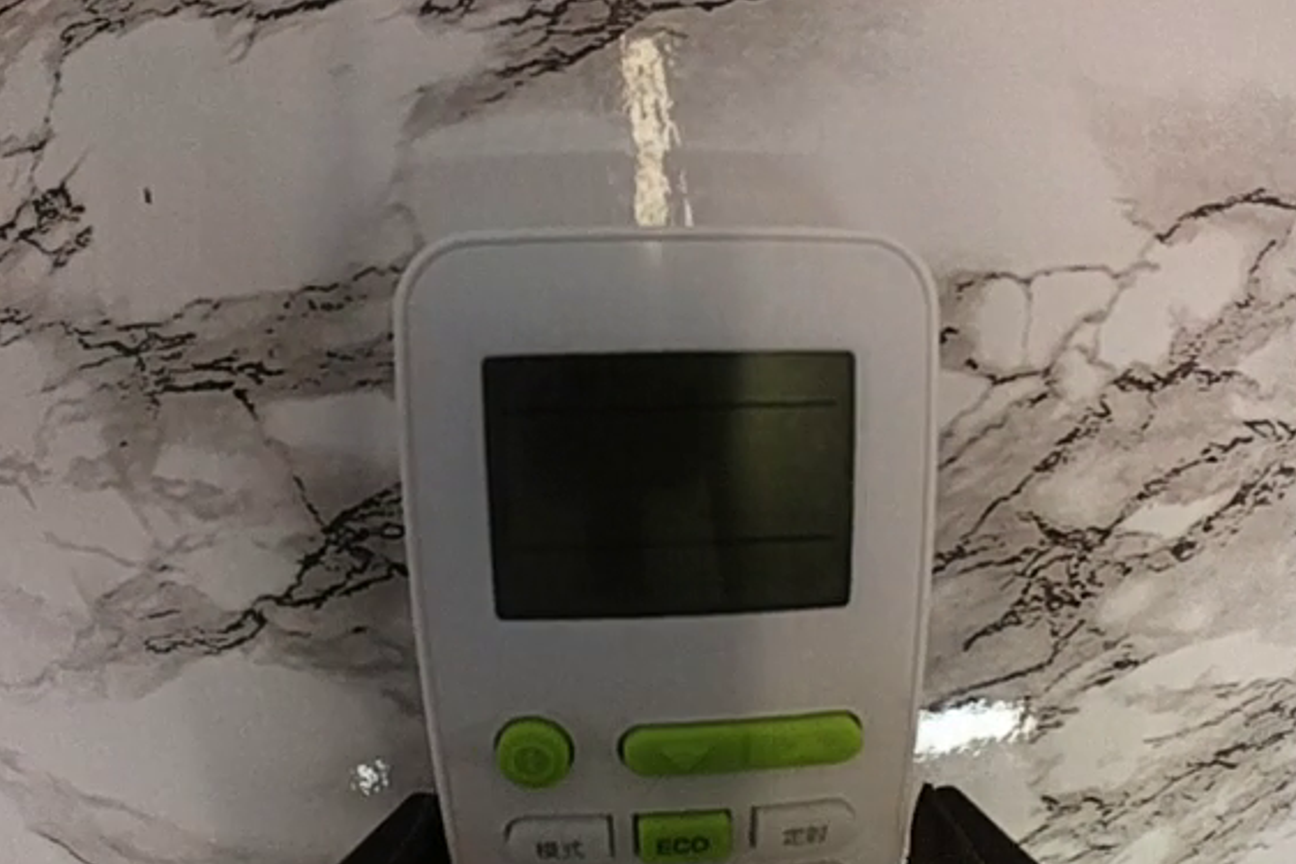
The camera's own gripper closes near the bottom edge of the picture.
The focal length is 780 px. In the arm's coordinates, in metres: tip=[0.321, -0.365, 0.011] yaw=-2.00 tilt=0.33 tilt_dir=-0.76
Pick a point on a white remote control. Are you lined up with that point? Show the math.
White remote control: at (669, 443)
Going straight down, the gripper lands at: (684, 835)
Error right in the picture ≈ -0.001 m
Error up in the picture ≈ 0.053 m
Picture right, in the arm's axes = (cos(yaw), sin(yaw)) = (cos(-2.00), sin(-2.00)) = (-0.416, -0.909)
Picture up, in the arm's axes = (-sin(yaw), cos(yaw)) = (0.909, -0.416)
Move = error right × picture right + error up × picture up = -0.001 × (-0.416, -0.909) + 0.053 × (0.909, -0.416) = (0.049, -0.021) m
Goal = tip + move = (0.321, -0.365) + (0.049, -0.021) = (0.370, -0.386) m
Distance to move = √(0.049² + (-0.021)²) = 0.053 m
Lined up (within 0.02 m)? 0.053 ≥ 0.02, so no
